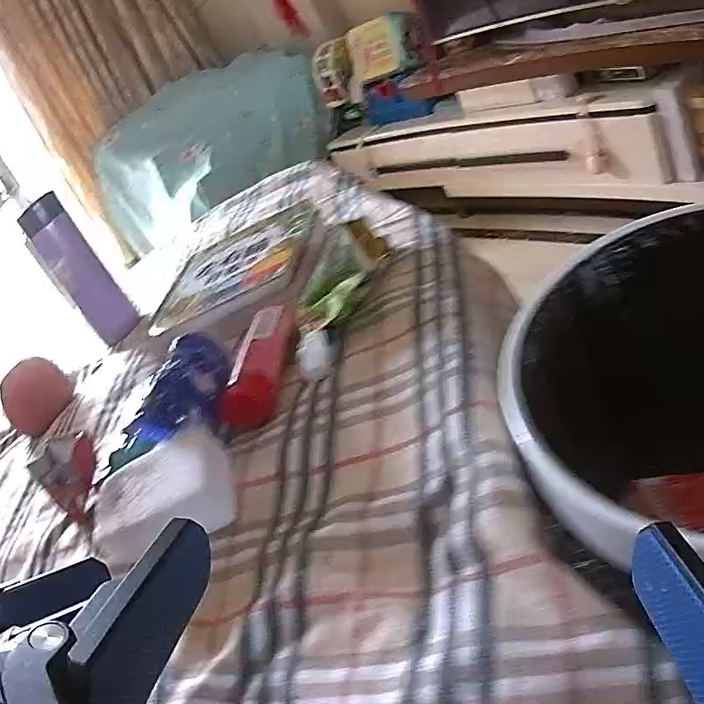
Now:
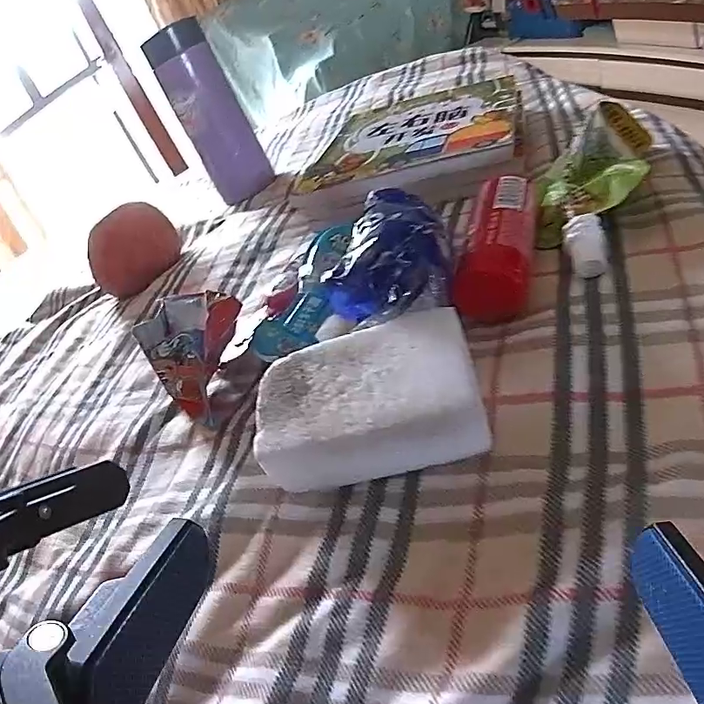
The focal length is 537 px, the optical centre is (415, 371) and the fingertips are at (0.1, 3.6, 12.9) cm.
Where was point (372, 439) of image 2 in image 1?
[152, 522]
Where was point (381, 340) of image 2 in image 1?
[161, 456]
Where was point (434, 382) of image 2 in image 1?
[184, 480]
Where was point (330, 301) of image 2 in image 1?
[143, 431]
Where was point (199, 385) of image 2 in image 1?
[78, 501]
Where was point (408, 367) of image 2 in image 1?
[172, 472]
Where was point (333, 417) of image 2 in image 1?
[133, 511]
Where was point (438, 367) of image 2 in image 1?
[187, 470]
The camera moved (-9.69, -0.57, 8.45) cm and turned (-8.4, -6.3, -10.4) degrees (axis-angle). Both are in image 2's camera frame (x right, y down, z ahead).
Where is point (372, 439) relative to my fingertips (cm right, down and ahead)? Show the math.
Match in image 1: (152, 522)
Lens distortion: too large to triangulate
Estimated depth ≈ 17.5 cm
Right of the camera = (x - centre x) · depth / focal length = (372 - 415) · 17.5 / 537 = -1.4 cm
Down from the camera = (y - centre y) · depth / focal length = (439 - 371) · 17.5 / 537 = 2.2 cm
From the fingertips = (right, down, depth) - fingertips = (-1.4, 2.2, 17.5) - (0.1, 3.6, 12.9) = (-1.5, -1.4, 4.6) cm
Between the fingers? no
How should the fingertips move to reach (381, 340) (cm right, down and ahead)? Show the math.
Match in image 1: (161, 456)
Lens distortion: too large to triangulate
Estimated depth ≈ 19.7 cm
Right of the camera = (x - centre x) · depth / focal length = (381 - 415) · 19.7 / 537 = -1.2 cm
Down from the camera = (y - centre y) · depth / focal length = (340 - 371) · 19.7 / 537 = -1.1 cm
From the fingertips = (right, down, depth) - fingertips = (-1.2, -1.1, 19.7) - (0.1, 3.6, 12.9) = (-1.3, -4.7, 6.8) cm
Between the fingers? no
